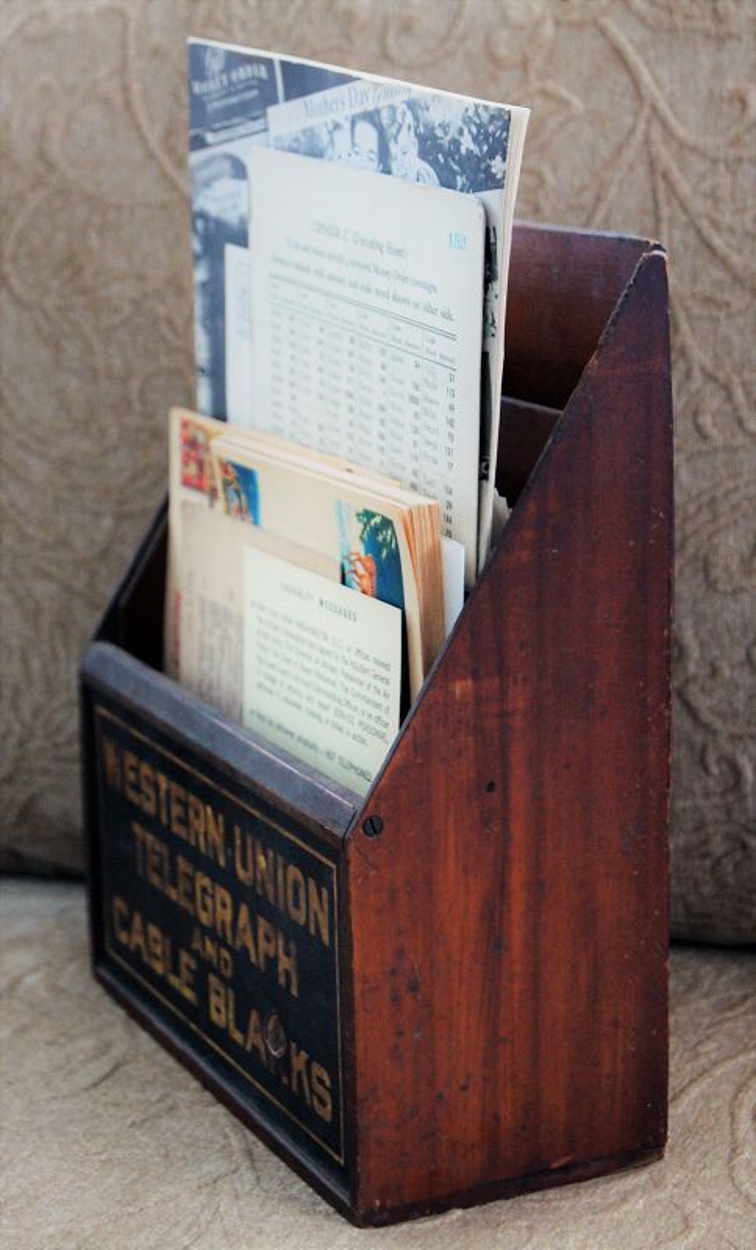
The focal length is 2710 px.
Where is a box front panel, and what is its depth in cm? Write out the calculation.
Location: (224, 932)
Edge pixels: (111, 702), (341, 1180)
Size in the image = √((341 − 111)² + (1180 − 702)²) = 530 px
Actual size ≈ 16.4 cm
Depth = focal length × actual size / size in the image = 2710 × 16.4 / 530 = 83.9 cm
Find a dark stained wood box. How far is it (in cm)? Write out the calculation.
Location: (464, 835)
Edge pixels: (308, 1178), (644, 241)
Size in the image = √((644 − 308)² + (1178 − 241)²) = 995 px
Actual size ≈ 28.8 cm
Depth = focal length × actual size / size in the image = 2710 × 28.8 / 995 = 78.4 cm
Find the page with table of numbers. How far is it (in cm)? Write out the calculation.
Location: (369, 324)
Edge pixels: (306, 158), (469, 583)
Size in the image = √((469 − 306)² + (583 − 158)²) = 455 px
Actual size ≈ 13.5 cm
Depth = focal length × actual size / size in the image = 2710 × 13.5 / 455 = 80.4 cm
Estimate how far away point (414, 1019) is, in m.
0.775
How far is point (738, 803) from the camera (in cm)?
91.2
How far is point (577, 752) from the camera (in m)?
0.779
